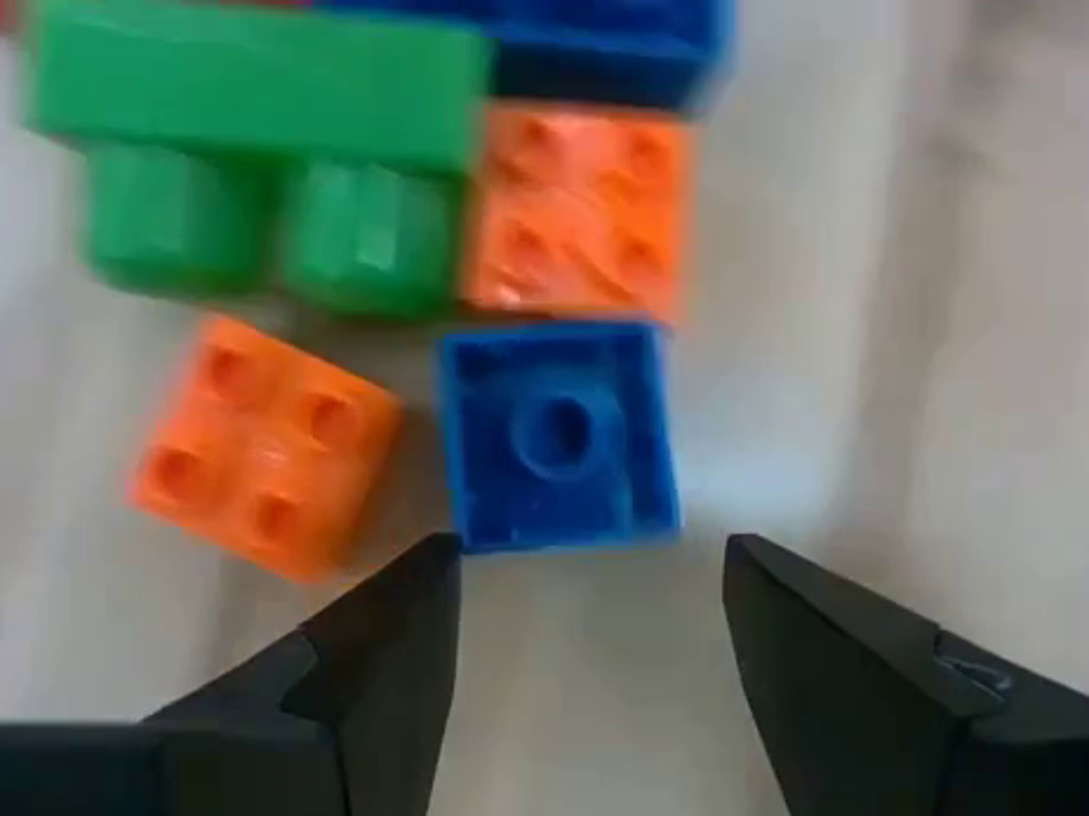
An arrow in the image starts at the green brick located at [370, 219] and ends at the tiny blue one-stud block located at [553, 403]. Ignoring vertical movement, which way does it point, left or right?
right
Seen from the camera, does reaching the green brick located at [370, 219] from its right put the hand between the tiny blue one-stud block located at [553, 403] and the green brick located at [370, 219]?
yes
